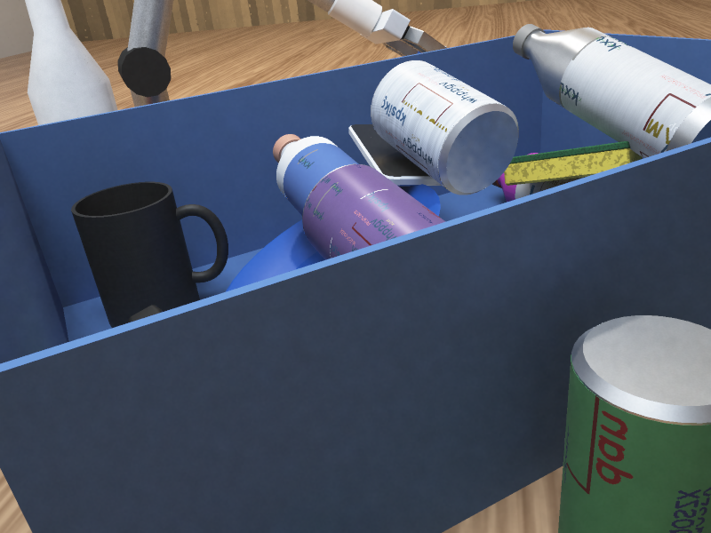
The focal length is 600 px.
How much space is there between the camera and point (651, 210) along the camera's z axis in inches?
11.72

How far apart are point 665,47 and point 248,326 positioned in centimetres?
55.9

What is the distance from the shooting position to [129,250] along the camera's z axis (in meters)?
0.48

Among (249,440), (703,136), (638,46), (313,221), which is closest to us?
(249,440)

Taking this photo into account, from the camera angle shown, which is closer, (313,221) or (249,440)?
(249,440)

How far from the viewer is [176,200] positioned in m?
0.59

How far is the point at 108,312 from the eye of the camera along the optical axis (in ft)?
1.70

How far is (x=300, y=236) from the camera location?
55.3 cm

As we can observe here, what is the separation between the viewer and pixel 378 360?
24.9 centimetres

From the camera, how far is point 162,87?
2.728 ft

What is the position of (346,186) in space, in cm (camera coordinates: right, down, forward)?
(-0.6, -4.9, 36.5)

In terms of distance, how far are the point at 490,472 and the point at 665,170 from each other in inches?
6.85

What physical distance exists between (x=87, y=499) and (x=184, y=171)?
0.41 meters

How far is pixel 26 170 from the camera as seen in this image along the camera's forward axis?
0.52m

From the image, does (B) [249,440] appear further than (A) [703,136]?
No

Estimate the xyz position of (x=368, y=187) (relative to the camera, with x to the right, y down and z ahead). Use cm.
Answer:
(0.8, -4.7, 35.8)

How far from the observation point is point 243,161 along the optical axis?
1.979 feet

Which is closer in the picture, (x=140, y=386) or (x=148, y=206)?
(x=140, y=386)

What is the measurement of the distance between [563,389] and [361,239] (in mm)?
133

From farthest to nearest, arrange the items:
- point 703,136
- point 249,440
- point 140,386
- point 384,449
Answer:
point 703,136, point 384,449, point 249,440, point 140,386

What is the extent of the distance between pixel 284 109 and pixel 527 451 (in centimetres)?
41.3

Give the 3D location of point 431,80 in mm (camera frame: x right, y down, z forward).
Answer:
(59, -145, 471)

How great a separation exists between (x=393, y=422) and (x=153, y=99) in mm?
716
